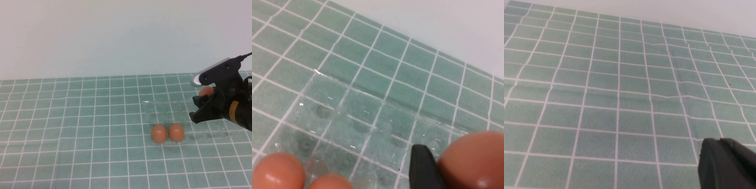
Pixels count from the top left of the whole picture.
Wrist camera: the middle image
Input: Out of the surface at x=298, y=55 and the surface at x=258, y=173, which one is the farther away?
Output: The surface at x=298, y=55.
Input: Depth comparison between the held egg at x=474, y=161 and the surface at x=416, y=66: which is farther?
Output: The surface at x=416, y=66.
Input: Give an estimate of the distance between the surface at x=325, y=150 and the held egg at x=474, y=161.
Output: 21.2 cm.
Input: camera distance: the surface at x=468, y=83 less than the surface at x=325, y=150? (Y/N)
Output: N.
